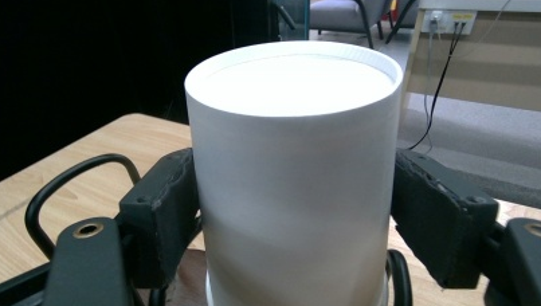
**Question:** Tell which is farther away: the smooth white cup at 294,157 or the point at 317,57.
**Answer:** It's the point at 317,57.

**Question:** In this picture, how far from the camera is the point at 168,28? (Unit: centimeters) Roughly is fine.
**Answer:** It's 128 cm away.

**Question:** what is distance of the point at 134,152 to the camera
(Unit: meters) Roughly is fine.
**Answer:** That's 0.43 m.

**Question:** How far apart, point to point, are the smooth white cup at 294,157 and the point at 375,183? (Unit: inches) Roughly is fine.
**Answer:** ~1 in

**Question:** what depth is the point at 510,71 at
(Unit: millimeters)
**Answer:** Approximately 1098 mm.

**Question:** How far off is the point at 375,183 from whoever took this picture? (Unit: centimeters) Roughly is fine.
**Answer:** Depth: 7 cm.

